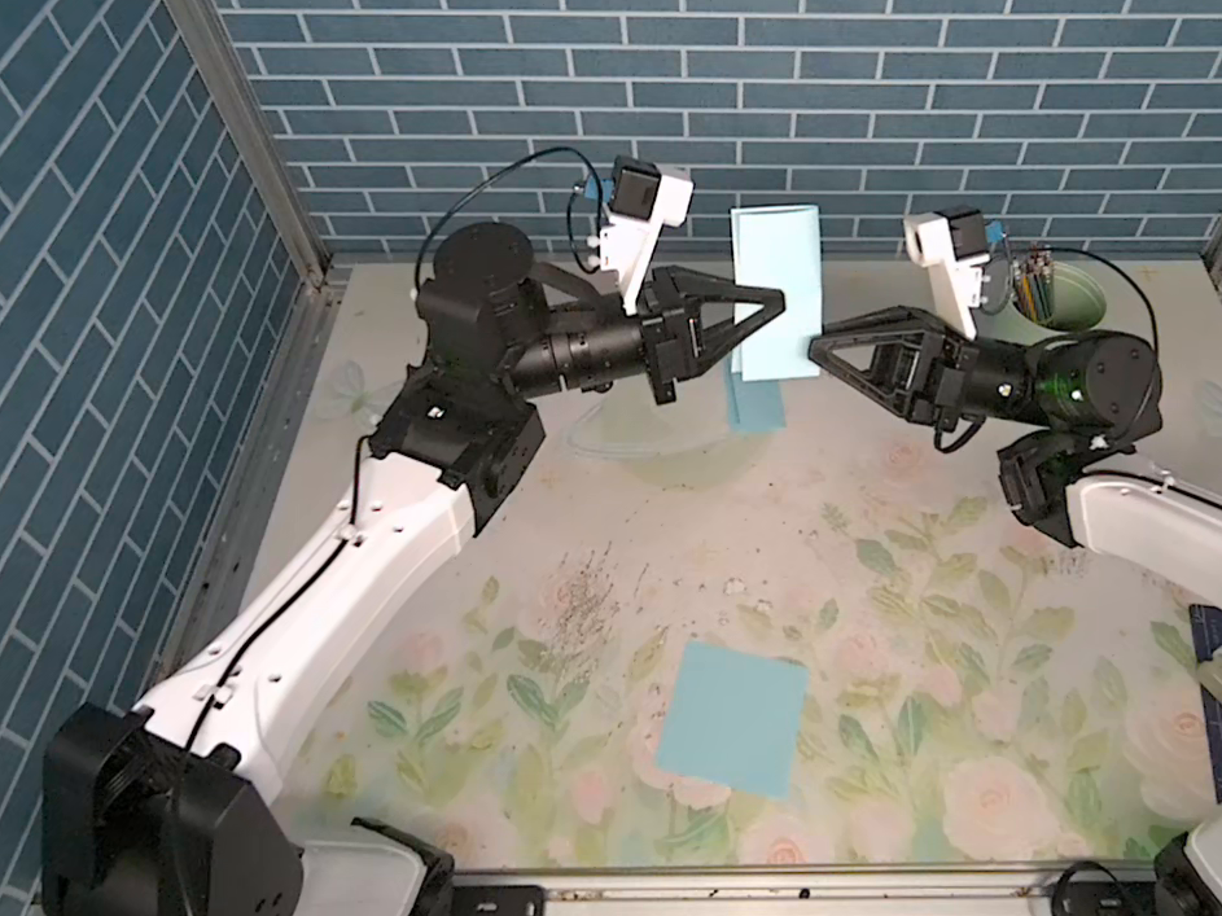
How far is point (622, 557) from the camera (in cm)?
97.0
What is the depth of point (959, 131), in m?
1.117
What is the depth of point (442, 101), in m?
1.083
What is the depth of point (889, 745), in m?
0.850
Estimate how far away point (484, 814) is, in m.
0.816
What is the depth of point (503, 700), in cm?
87.5
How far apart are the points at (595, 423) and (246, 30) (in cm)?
55.8
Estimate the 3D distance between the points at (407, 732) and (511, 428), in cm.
44.7
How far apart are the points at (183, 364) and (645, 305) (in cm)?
65.5
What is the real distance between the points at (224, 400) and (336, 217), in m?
0.282
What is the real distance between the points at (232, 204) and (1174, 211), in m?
1.143
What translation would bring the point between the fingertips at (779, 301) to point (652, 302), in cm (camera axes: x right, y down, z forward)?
-8.1, 0.3, -5.8
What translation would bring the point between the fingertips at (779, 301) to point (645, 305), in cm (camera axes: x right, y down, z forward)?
-8.5, 0.5, -6.3
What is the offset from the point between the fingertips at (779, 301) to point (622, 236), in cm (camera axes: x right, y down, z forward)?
-10.0, -3.8, -5.4
